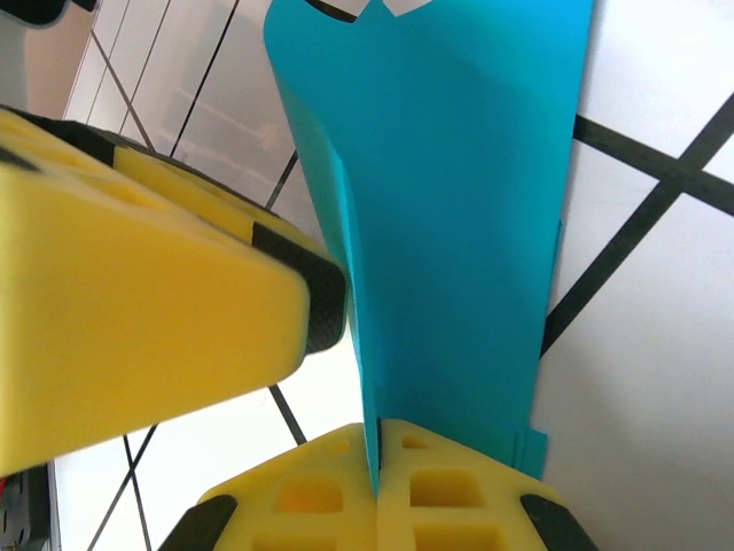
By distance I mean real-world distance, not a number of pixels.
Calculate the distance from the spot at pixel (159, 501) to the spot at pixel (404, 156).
16.2 centimetres
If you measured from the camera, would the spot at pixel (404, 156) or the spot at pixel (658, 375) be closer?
The spot at pixel (658, 375)
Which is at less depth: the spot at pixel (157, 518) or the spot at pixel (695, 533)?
The spot at pixel (695, 533)
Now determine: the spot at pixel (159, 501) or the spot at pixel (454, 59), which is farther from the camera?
The spot at pixel (159, 501)
